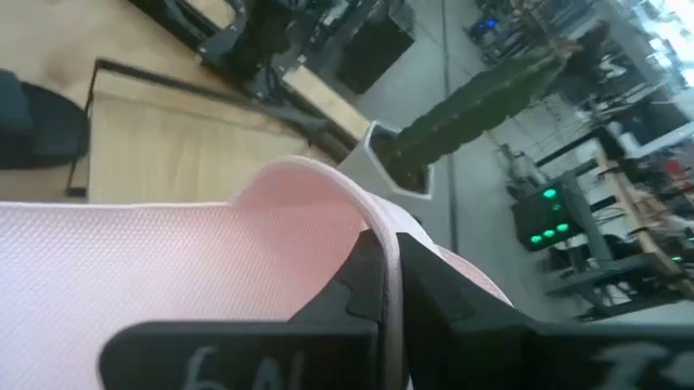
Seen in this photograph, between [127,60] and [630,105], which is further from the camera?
[630,105]

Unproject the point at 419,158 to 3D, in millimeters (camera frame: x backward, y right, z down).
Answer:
(-482, 99, -49)

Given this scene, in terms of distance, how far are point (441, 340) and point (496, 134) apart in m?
4.40

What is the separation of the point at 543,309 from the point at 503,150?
193.7 cm

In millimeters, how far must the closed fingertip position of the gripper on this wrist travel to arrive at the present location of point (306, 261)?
46

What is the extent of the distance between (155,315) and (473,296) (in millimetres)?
120

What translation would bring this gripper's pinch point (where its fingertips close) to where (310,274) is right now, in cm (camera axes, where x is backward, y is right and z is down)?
(-3.5, -2.5, 1.4)

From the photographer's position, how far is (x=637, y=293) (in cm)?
290.1

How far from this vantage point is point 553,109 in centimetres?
464.9

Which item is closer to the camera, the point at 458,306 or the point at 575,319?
the point at 458,306

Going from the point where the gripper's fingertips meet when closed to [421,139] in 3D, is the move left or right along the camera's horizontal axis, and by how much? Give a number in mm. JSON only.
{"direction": "right", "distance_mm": 88}

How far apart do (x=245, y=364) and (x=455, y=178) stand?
2984mm

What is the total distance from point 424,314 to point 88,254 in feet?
0.41

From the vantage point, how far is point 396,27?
216.1 centimetres

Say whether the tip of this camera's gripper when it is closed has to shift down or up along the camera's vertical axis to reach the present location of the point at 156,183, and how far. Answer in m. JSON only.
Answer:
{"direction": "up", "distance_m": 0.027}

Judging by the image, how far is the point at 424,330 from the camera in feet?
0.22

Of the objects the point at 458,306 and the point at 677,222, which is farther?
the point at 677,222

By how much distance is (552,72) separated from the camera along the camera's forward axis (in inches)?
15.00

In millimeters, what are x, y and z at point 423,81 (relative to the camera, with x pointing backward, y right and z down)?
(-3437, 751, -1105)

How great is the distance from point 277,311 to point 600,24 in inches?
215.28

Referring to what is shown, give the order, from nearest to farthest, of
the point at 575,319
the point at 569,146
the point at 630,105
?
1. the point at 575,319
2. the point at 630,105
3. the point at 569,146

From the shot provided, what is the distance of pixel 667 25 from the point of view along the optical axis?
3.71 m

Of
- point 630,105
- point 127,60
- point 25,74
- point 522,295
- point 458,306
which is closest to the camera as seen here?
point 458,306

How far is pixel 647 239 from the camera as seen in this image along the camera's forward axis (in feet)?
8.43

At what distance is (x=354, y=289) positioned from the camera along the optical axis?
68 mm

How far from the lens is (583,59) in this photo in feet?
14.05

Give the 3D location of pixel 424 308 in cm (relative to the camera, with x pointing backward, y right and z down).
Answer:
(-6.7, 1.5, 2.2)
